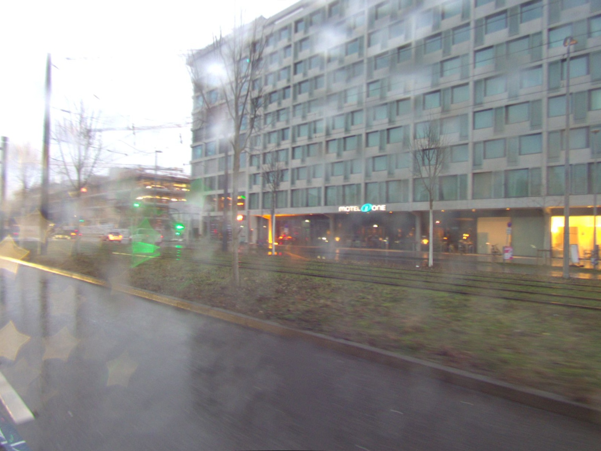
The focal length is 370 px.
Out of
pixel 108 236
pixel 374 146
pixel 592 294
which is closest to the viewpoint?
pixel 592 294

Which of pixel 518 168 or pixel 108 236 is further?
pixel 108 236

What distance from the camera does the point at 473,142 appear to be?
35521mm

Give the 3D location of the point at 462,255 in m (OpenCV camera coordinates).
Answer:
(15.20, 2.71, 35.95)

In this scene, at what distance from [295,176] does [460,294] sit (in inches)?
1679

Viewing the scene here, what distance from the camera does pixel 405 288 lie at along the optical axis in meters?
8.94

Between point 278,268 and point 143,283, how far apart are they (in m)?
5.72

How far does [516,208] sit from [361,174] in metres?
15.9

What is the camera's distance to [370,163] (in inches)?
1684

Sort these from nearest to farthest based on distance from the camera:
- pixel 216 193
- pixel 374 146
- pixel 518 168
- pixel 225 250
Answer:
pixel 225 250, pixel 518 168, pixel 374 146, pixel 216 193

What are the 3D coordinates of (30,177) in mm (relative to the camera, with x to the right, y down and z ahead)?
(-16243, -2770, 21809)

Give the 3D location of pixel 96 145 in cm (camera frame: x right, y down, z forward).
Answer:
(-862, -328, 1547)

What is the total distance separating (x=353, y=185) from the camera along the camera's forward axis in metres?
44.2

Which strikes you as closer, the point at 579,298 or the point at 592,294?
the point at 579,298

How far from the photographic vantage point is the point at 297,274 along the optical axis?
11.2 metres

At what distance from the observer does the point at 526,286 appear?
10068mm

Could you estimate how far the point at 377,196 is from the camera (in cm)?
4170

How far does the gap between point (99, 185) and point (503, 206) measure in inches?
1256

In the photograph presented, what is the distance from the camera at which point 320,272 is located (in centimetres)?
1251

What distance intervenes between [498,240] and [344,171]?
67.8 ft

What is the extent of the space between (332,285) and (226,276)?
135 inches

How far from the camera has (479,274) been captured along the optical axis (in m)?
13.4
